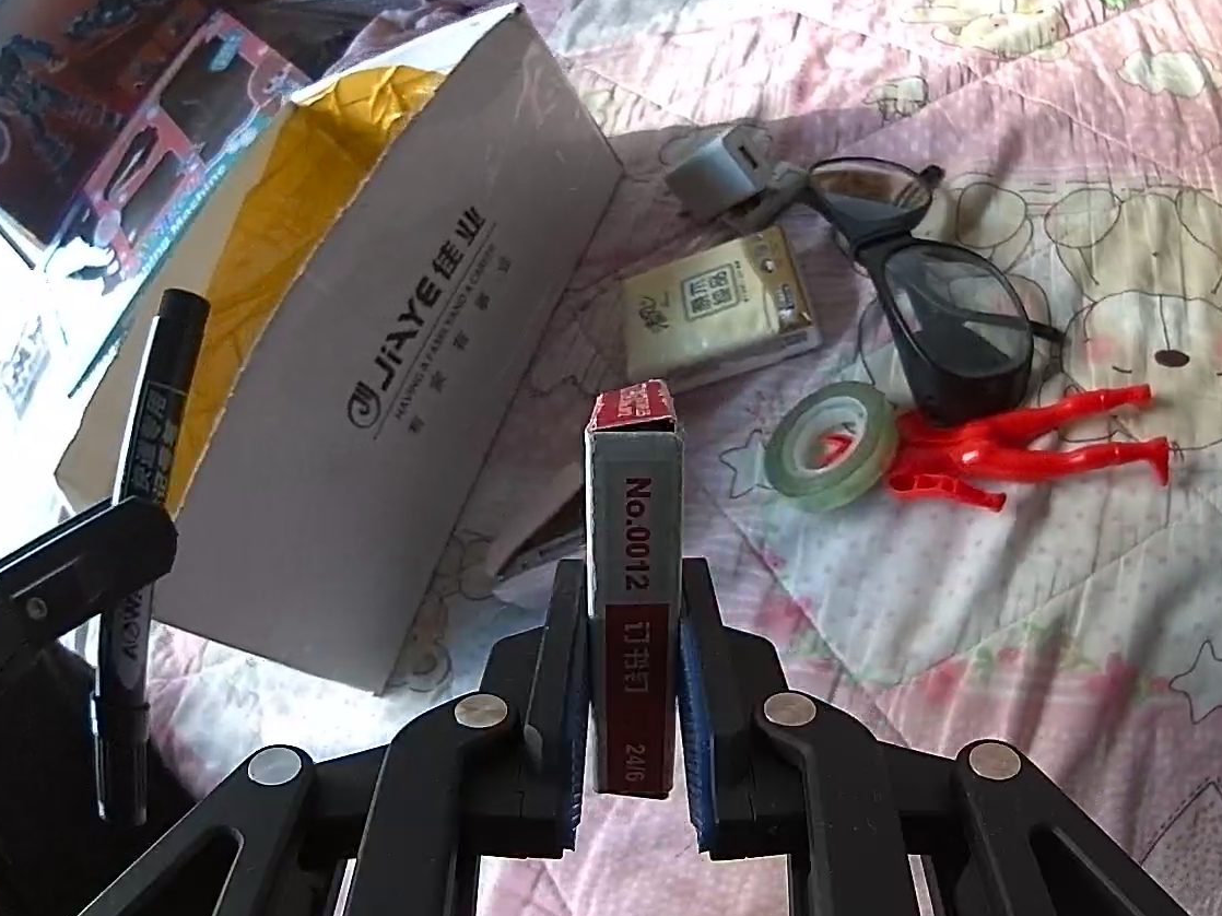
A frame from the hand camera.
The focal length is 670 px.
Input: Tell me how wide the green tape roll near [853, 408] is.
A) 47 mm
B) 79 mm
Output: A) 47 mm
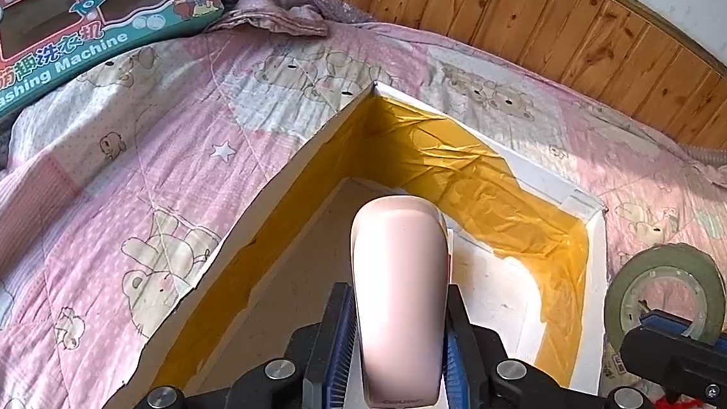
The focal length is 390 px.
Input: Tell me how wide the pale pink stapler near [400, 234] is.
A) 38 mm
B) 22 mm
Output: B) 22 mm
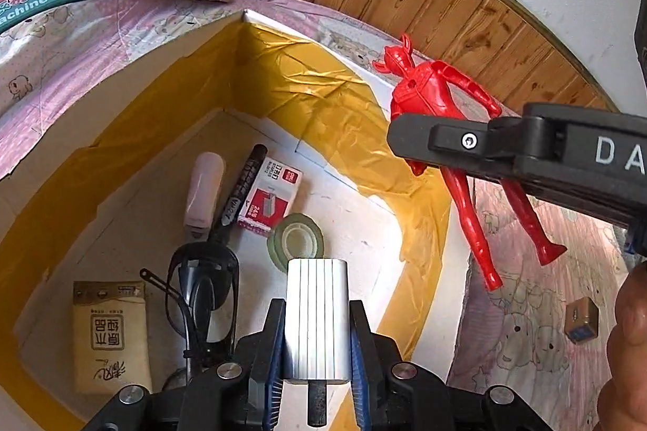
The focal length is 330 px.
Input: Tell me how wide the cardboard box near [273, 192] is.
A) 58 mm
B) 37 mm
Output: B) 37 mm
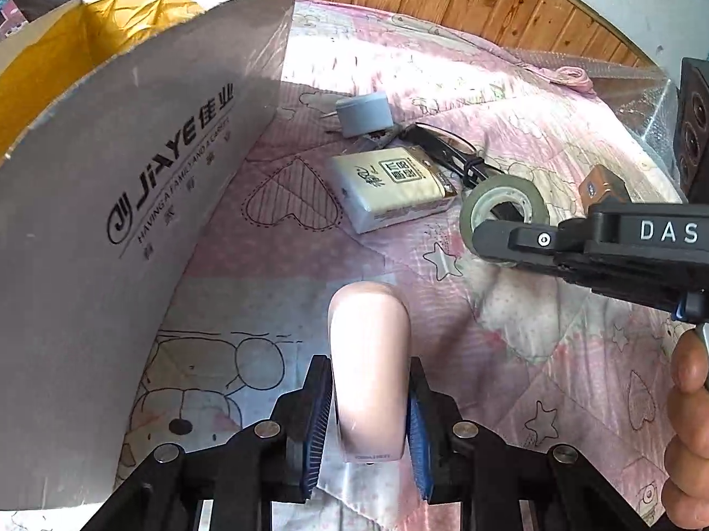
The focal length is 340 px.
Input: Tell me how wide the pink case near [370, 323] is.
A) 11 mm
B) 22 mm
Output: B) 22 mm
